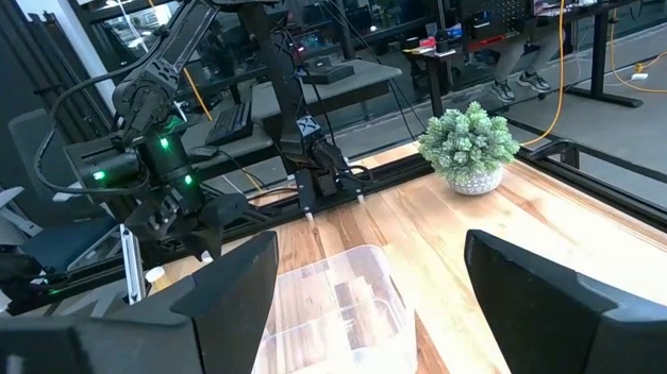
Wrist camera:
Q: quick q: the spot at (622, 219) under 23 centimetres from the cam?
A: no
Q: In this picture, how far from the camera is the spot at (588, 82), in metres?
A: 3.002 metres
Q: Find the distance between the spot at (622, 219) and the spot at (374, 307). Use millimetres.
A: 347 millimetres
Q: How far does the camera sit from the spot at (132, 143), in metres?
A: 0.422 metres
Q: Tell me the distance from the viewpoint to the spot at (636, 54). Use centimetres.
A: 321.1 centimetres
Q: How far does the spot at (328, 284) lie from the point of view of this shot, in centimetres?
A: 49.2 centimetres
